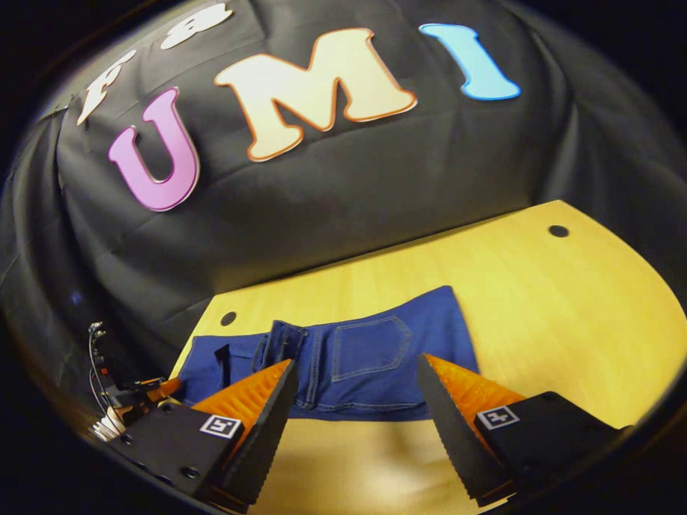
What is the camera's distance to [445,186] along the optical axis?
50.2cm

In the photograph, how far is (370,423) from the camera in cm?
25.9

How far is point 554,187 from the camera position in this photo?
491mm

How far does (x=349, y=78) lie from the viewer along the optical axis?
0.368 metres

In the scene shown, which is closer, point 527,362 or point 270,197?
point 527,362

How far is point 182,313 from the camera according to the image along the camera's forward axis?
709mm

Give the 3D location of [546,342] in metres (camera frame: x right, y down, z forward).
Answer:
(0.308, 0.148, 0.246)

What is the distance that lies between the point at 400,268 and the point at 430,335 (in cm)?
24.7

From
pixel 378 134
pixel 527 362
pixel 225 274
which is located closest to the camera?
pixel 527 362

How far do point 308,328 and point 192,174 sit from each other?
0.470 m

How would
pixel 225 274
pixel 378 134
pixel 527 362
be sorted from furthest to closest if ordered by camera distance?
pixel 225 274 > pixel 378 134 > pixel 527 362

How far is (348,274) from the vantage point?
58.5cm

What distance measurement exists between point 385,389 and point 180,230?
2.071ft

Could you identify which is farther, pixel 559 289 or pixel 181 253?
pixel 181 253

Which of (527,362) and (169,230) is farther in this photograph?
(169,230)

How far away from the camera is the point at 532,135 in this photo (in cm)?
40.6

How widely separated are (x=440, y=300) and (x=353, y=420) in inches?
9.82

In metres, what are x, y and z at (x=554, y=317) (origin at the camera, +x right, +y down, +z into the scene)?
(0.349, 0.112, 0.271)

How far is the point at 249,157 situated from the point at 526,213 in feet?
2.370

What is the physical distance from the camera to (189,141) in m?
0.403

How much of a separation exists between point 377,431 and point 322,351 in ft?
0.564

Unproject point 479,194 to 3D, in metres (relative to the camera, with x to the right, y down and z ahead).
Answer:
(0.335, -0.181, 0.511)

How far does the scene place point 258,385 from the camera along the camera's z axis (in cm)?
11.3
